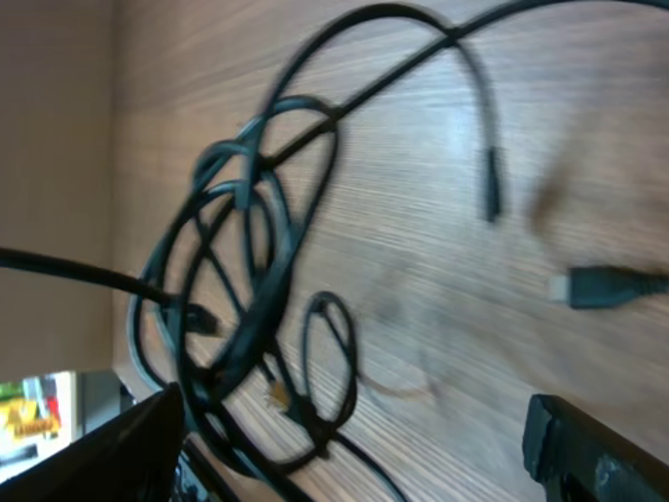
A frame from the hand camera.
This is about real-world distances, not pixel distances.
The distance separating the point at 587,441 and the point at 668,403 is roughly 7.0 inches.
The point at 66,420 and the point at 598,455 differ in depth, and the closer of them is the point at 598,455.
Seen from the camera, the point at 668,403 lies at a depth of 7.9 inches.
The point at 587,441 appears at a camera distance of 2.8 inches.
Of the point at 67,103 and the point at 664,148, the camera is farther from the point at 67,103.
